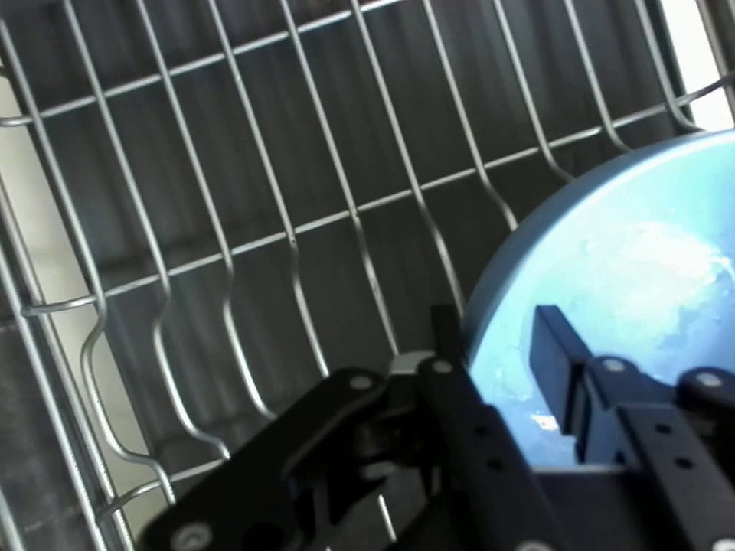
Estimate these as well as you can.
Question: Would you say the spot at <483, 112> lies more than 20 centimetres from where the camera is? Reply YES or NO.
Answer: YES.

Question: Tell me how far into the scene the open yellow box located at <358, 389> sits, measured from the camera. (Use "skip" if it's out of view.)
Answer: skip

